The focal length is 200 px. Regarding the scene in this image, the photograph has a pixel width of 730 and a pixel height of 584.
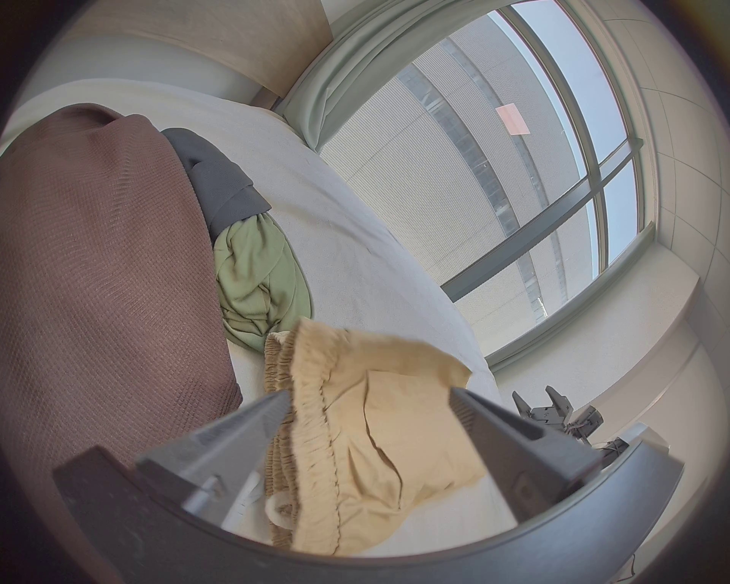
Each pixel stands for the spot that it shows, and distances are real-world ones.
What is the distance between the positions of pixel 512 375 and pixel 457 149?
6.507 ft

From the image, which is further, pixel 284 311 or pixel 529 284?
pixel 529 284

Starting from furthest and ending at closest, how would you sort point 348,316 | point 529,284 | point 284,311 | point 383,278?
point 529,284 → point 383,278 → point 348,316 → point 284,311

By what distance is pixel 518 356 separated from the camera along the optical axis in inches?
61.22

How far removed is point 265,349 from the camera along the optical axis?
0.14 metres

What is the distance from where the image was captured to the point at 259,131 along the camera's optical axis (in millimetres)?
392

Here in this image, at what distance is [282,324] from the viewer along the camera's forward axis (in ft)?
0.50

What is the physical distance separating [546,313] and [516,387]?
0.78 m

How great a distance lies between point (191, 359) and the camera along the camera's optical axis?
0.277ft

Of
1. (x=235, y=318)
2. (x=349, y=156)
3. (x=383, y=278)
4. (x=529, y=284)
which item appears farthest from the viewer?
(x=529, y=284)

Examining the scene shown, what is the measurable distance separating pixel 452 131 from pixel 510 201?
62.2 cm

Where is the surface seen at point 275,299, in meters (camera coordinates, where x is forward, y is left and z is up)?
(0.153, 0.074, -0.005)

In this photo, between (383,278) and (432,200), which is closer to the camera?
(383,278)

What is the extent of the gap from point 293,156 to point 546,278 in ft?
6.42

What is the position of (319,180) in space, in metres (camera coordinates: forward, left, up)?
(0.544, 0.139, 0.344)

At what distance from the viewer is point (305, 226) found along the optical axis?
31.4 cm

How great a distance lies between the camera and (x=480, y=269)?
130.3 cm

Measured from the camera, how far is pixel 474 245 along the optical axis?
4.227 ft

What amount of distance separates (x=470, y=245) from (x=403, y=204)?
1.911 feet

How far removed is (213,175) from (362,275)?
28.9 cm

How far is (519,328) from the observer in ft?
5.32

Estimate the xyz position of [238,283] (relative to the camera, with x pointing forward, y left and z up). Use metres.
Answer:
(0.134, 0.096, 0.008)
